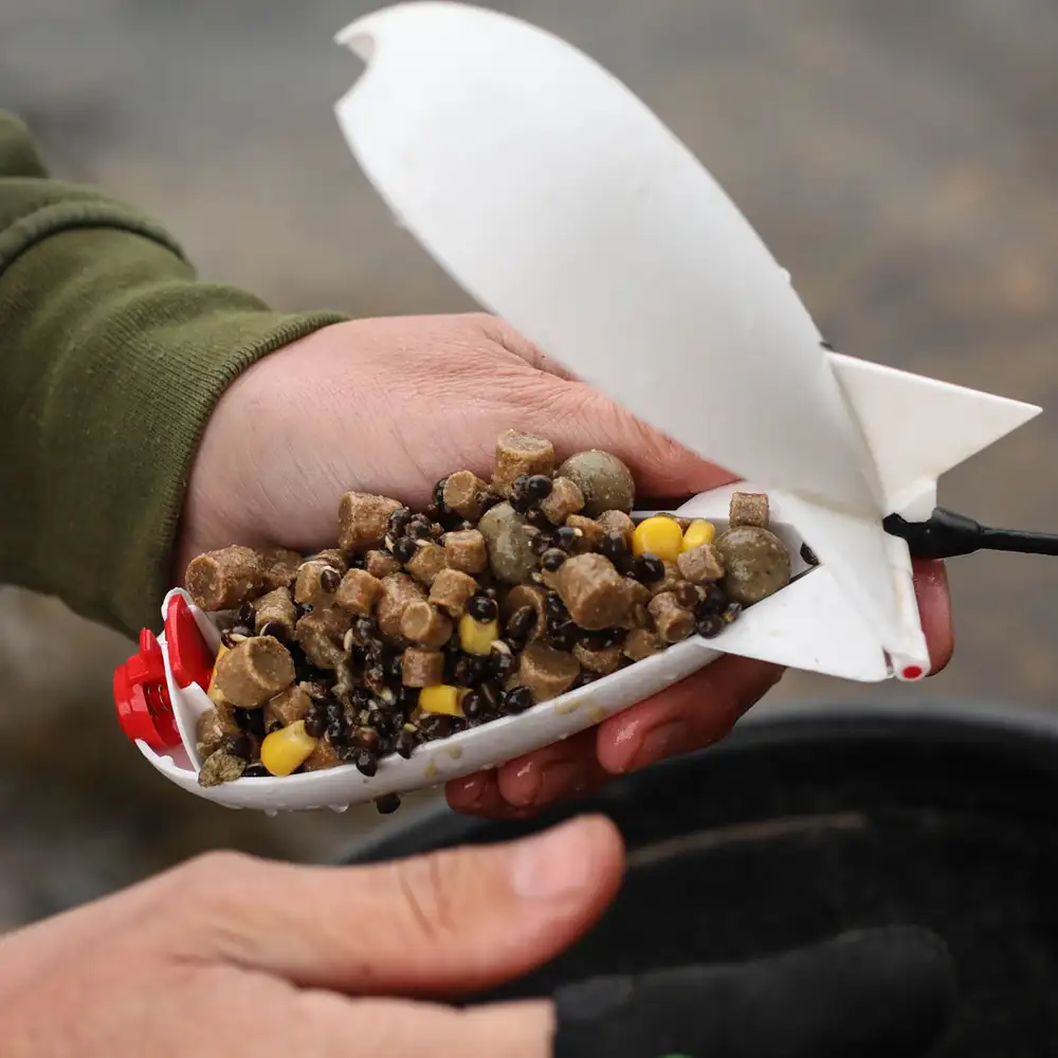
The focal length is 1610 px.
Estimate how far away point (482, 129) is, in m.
0.28
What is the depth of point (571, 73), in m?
0.29
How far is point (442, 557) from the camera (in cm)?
36.6
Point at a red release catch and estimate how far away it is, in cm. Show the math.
Position in the image: (145, 696)
Edges: (140, 633), (152, 748)
Size in pixels = √((152 − 140)² + (748 − 633)²) = 116 px
Real size ≈ 2.8 cm
Depth = focal length × real size ÷ size in pixels = 1610 × 2.8 ÷ 116 = 38.9 cm
